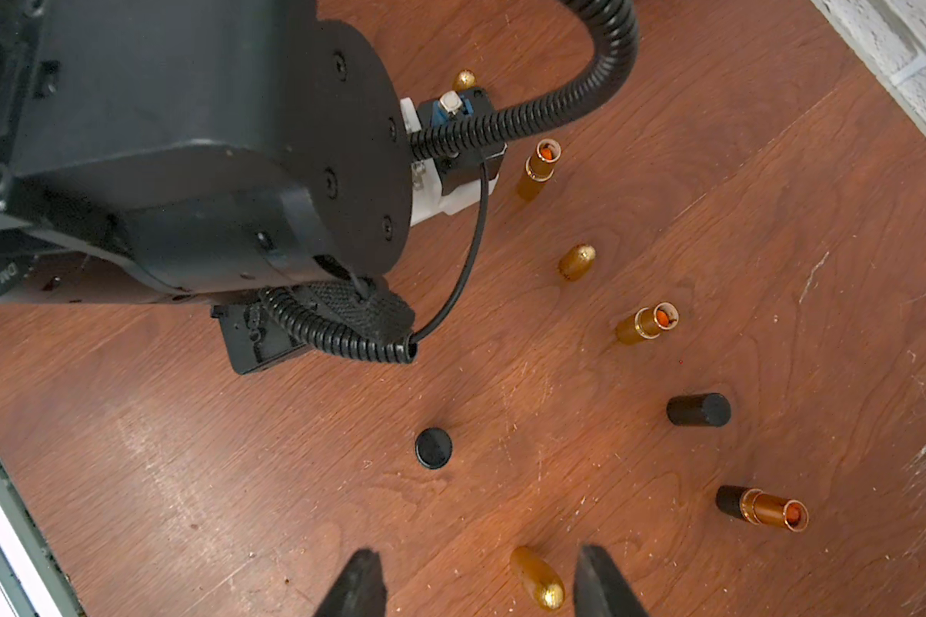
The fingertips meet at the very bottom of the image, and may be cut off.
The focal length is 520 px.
Find the depth of the black cap at (692, 408).
a. 0.340 meters
b. 0.178 meters

a.

what sideways move puts the gripper in line with the black cap at (692, 408)?
a. left by 0.132 meters
b. right by 0.132 meters

b.

